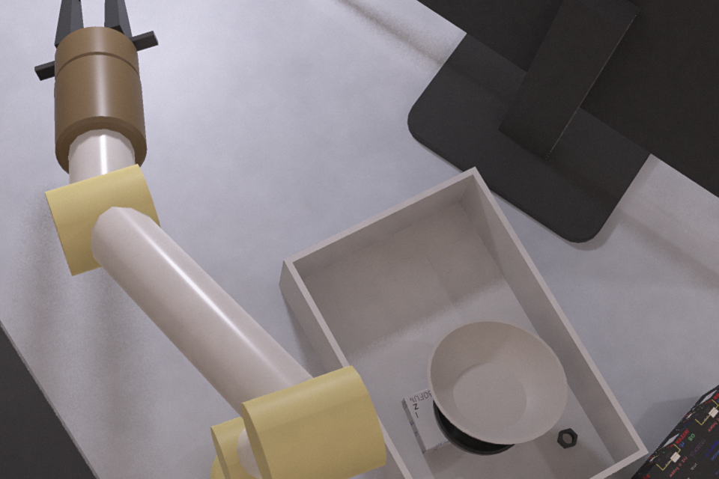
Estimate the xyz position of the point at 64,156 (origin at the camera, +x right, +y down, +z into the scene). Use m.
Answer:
(-0.216, -0.061, 1.007)

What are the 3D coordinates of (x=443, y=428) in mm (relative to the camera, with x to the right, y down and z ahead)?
(72, 164, 1188)

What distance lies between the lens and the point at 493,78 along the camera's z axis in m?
1.37

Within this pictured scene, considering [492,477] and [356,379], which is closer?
[356,379]

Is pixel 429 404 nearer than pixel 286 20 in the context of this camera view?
Yes

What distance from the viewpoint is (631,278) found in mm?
1326

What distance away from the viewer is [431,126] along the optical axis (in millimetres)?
1345

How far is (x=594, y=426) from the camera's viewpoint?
4.158 ft

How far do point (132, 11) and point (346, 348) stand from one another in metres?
0.40

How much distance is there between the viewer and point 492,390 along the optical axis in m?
1.21

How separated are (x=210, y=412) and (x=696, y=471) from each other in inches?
17.02

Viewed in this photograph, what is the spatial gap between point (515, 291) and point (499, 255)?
1.48 inches

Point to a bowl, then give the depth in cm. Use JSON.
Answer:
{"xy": [496, 381], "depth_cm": 122.0}

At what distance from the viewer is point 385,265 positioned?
1.30 metres

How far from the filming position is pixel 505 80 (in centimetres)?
137.1

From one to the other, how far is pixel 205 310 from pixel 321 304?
17.11 inches

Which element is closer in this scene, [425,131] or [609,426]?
[609,426]

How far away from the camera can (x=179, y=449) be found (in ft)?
4.01
